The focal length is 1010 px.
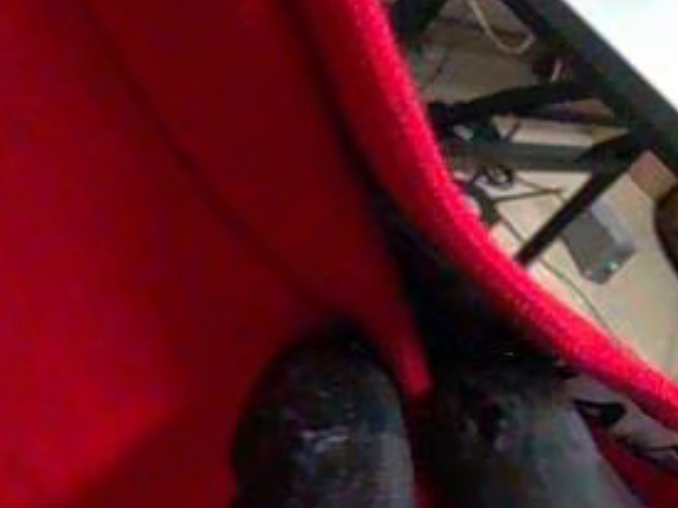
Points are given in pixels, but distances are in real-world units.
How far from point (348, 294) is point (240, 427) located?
17 mm

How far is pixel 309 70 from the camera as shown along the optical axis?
0.244 feet

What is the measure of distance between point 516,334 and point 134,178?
3.5 cm

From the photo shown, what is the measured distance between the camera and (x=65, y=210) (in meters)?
0.089

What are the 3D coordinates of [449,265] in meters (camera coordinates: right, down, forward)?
(0.009, 0.001, 0.081)

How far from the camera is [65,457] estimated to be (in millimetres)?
106

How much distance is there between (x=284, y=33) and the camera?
0.238 ft

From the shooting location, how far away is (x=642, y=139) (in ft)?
1.987

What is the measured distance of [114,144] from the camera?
0.279ft

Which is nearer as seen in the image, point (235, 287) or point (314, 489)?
point (314, 489)

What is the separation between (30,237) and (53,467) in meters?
0.029

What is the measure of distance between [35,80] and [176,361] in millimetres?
30

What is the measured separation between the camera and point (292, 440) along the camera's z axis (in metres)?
0.069

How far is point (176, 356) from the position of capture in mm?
96

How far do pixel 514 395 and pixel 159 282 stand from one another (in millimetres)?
36

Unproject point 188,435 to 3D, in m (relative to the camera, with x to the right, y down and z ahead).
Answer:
(-0.015, 0.019, 0.101)

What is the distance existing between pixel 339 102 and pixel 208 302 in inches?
1.02

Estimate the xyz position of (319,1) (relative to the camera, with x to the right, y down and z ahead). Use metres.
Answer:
(-0.001, -0.017, 0.070)

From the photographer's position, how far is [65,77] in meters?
0.082
